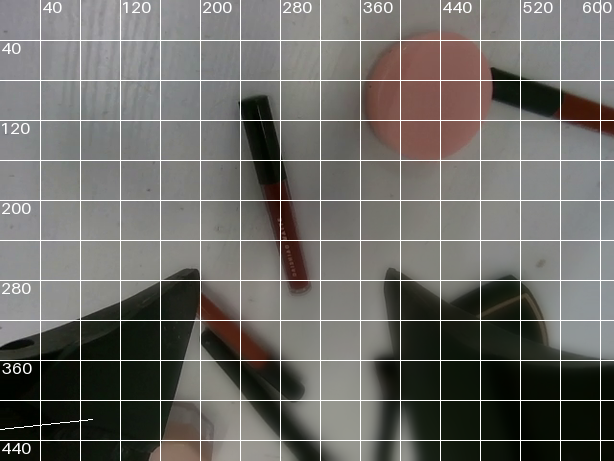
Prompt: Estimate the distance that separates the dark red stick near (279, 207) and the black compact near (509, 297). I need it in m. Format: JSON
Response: {"answer_m": 0.148}

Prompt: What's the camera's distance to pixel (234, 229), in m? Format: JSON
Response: {"answer_m": 0.195}

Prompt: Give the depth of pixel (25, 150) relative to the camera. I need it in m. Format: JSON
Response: {"answer_m": 0.165}

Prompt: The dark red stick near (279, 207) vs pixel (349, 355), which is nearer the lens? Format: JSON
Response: {"answer": "dark red stick near (279, 207)"}

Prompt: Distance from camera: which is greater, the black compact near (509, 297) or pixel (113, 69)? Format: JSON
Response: {"answer": "black compact near (509, 297)"}

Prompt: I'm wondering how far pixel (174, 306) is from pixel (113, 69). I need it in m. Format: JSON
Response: {"answer_m": 0.107}

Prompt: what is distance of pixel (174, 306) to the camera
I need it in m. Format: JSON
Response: {"answer_m": 0.119}

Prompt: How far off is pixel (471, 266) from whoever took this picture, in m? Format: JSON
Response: {"answer_m": 0.226}

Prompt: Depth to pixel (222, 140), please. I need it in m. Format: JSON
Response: {"answer_m": 0.175}

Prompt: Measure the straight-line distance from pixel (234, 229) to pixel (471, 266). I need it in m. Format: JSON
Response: {"answer_m": 0.142}

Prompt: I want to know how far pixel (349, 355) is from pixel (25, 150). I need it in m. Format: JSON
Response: {"answer_m": 0.207}

